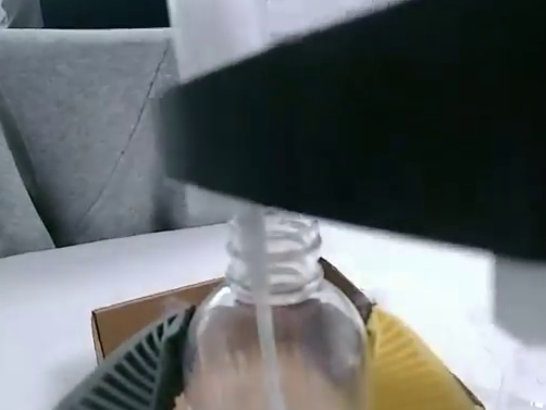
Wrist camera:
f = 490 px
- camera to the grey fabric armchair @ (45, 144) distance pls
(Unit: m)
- About 0.469 meters.
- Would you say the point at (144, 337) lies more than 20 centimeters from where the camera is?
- No.
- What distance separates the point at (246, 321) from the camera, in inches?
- It's 4.0 inches away.
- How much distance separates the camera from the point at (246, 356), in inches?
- Close to 4.0 inches.
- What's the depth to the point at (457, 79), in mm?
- About 56 millimeters from the camera.
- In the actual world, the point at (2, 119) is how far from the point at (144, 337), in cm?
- My estimate is 42.9 centimeters.
